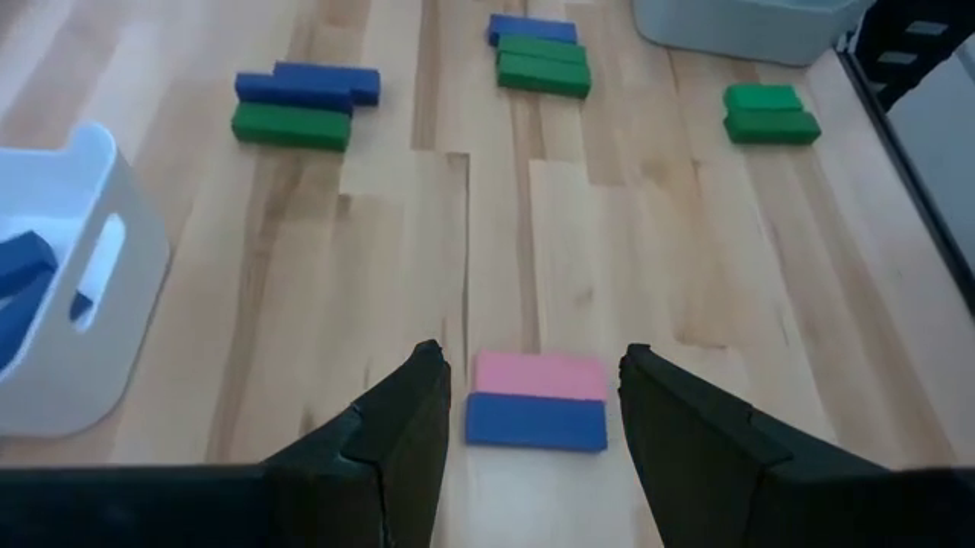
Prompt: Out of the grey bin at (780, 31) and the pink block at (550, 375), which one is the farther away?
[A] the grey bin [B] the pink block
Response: [A] the grey bin

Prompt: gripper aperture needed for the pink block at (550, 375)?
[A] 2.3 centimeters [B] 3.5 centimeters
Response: [A] 2.3 centimeters

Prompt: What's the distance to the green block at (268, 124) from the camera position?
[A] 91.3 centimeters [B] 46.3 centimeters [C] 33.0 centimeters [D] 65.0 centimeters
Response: [C] 33.0 centimeters

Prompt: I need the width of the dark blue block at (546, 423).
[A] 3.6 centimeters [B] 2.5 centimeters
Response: [B] 2.5 centimeters

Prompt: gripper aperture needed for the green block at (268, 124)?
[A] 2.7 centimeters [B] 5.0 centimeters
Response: [A] 2.7 centimeters

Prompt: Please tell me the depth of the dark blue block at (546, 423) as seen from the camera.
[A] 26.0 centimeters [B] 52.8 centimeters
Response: [A] 26.0 centimeters

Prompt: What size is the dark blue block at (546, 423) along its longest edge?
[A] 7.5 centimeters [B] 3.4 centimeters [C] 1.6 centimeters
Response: [A] 7.5 centimeters

